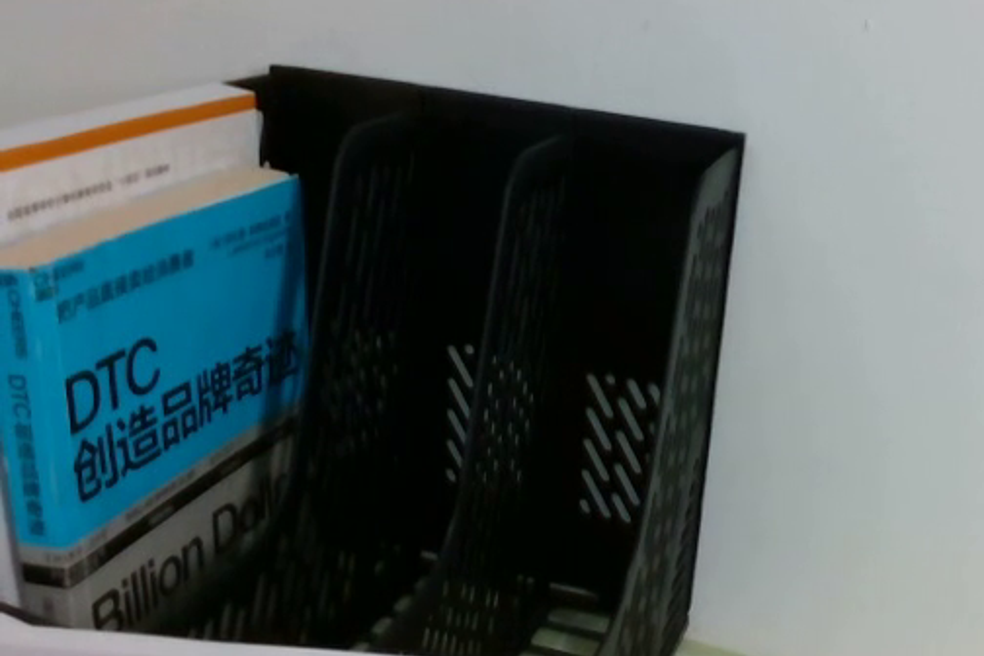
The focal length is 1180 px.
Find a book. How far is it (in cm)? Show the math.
Location: (153, 332)
Edges: (153, 194), (153, 610)
Span in pixels = 610 - 194 = 416 px
Actual span ≈ 17.3 cm
Distance from the camera = focal length * actual span / span in pixels = 1180 * 17.3 / 416 = 49.1 cm
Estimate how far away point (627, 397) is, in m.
0.543
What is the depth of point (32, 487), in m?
0.432
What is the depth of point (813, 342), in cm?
52.3
